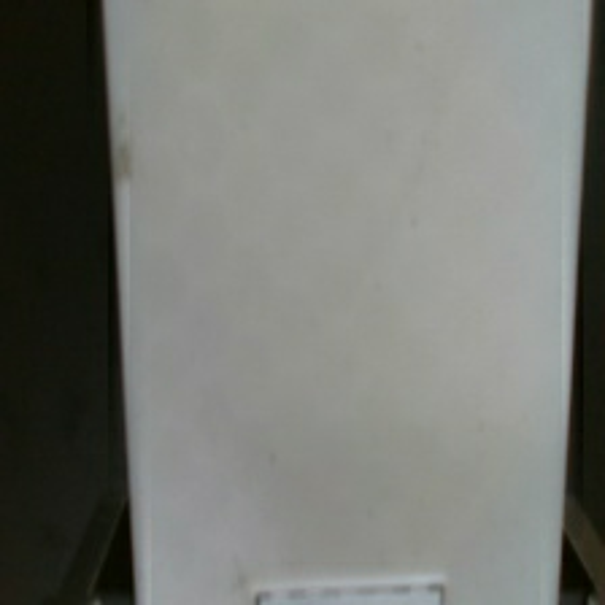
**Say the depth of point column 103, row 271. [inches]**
8.3 inches or so.

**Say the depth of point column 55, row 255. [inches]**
8.3 inches or so.

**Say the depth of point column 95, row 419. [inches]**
8.7 inches or so.

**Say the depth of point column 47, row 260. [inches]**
8.3 inches or so.

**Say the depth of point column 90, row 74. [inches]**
7.9 inches or so.

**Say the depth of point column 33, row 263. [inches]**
8.3 inches or so.

